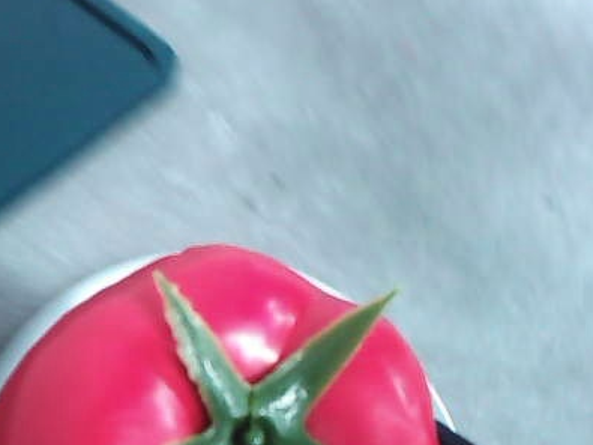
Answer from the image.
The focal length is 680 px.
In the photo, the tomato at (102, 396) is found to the left of the gripper.
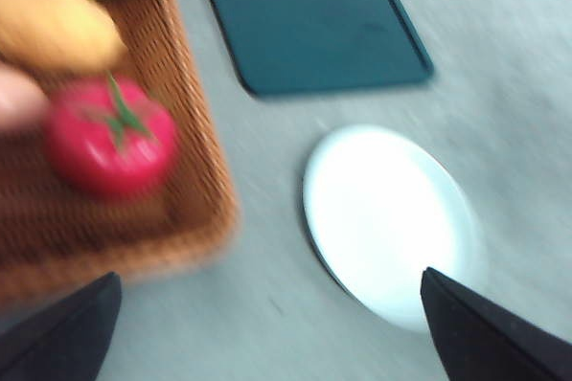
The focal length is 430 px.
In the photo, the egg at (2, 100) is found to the left of the gripper.
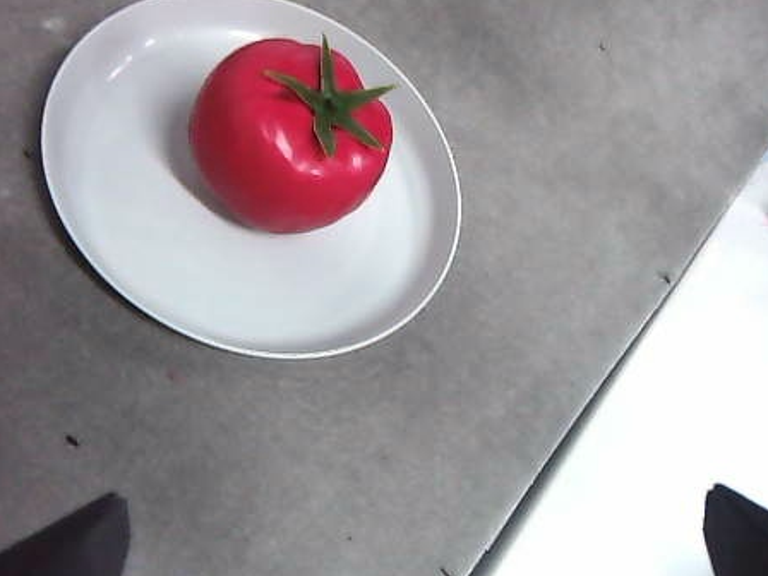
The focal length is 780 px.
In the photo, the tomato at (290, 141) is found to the left of the gripper.
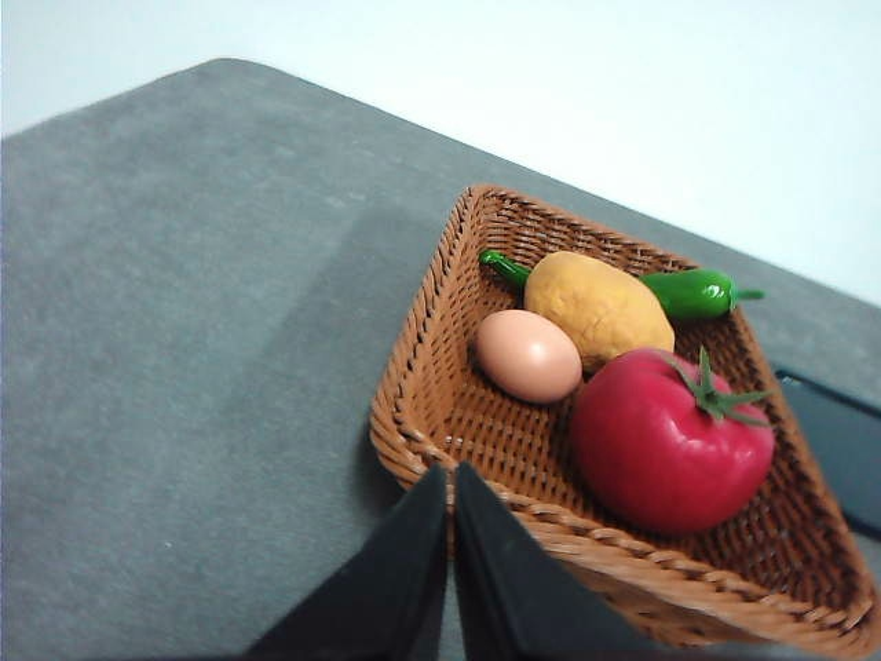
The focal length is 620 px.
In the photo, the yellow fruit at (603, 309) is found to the right of the gripper.
